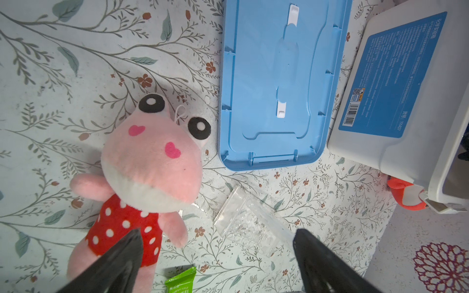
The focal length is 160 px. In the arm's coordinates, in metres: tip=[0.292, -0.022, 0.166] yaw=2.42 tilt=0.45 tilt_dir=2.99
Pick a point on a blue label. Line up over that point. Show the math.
Blue label: pixel (396, 73)
Where the gripper would land: (188, 181)
Gap right in the picture ~ 0.360 m
Gap up in the picture ~ 0.117 m
Picture right, in the arm's axes = (cos(yaw), sin(yaw)) = (cos(2.42), sin(2.42)) = (-0.751, 0.661)
Picture up, in the arm's axes = (-sin(yaw), cos(yaw)) = (-0.661, -0.751)
Move = gap right * picture right + gap up * picture up = 0.360 * (-0.751, 0.661) + 0.117 * (-0.661, -0.751) = (-0.348, 0.150) m
New position = tip + move = (0.292, -0.022) + (-0.348, 0.150) = (-0.056, 0.128) m
Length of the move = sqrt((-0.348)**2 + 0.150**2) = 0.379 m
Lined up before the move (within 0.02 m)? 0.379 >= 0.02, so no
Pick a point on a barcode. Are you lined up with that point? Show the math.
Barcode: pixel (351, 111)
Where the gripper would land: (188, 181)
Gap right in the picture ~ 0.344 m
Gap up in the picture ~ 0.057 m
Picture right, in the arm's axes = (cos(yaw), sin(yaw)) = (cos(2.42), sin(2.42)) = (-0.751, 0.661)
Picture up, in the arm's axes = (-sin(yaw), cos(yaw)) = (-0.661, -0.751)
Move = gap right * picture right + gap up * picture up = 0.344 * (-0.751, 0.661) + 0.057 * (-0.661, -0.751) = (-0.296, 0.185) m
New position = tip + move = (0.292, -0.022) + (-0.296, 0.185) = (-0.004, 0.163) m
Length of the move = sqrt((-0.296)**2 + 0.185**2) = 0.349 m
Lined up (within 0.02 m)? 0.349 >= 0.02, so no
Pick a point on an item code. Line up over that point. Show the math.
Item code: pixel (402, 121)
Where the gripper would land: (188, 181)
Gap right in the picture ~ 0.333 m
Gap up in the picture ~ 0.045 m
Picture right, in the arm's axes = (cos(yaw), sin(yaw)) = (cos(2.42), sin(2.42)) = (-0.751, 0.661)
Picture up, in the arm's axes = (-sin(yaw), cos(yaw)) = (-0.661, -0.751)
Move = gap right * picture right + gap up * picture up = 0.333 * (-0.751, 0.661) + 0.045 * (-0.661, -0.751) = (-0.280, 0.186) m
New position = tip + move = (0.292, -0.022) + (-0.280, 0.186) = (0.012, 0.164) m
Length of the move = sqrt((-0.280)**2 + 0.186**2) = 0.336 m
Lined up before the move (within 0.02 m)? 0.336 >= 0.02, so no
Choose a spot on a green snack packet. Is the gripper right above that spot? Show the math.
Green snack packet: pixel (181, 280)
Where the gripper would land: (188, 181)
Gap right in the picture ~ -0.006 m
Gap up in the picture ~ -0.199 m
Picture right, in the arm's axes = (cos(yaw), sin(yaw)) = (cos(2.42), sin(2.42)) = (-0.751, 0.661)
Picture up, in the arm's axes = (-sin(yaw), cos(yaw)) = (-0.661, -0.751)
Move = gap right * picture right + gap up * picture up = -0.006 * (-0.751, 0.661) + (-0.199) * (-0.661, -0.751) = (0.136, 0.145) m
New position = tip + move = (0.292, -0.022) + (0.136, 0.145) = (0.428, 0.123) m
Length of the move = sqrt(0.136**2 + 0.145**2) = 0.199 m
Lined up (within 0.02 m)? 0.199 >= 0.02, so no
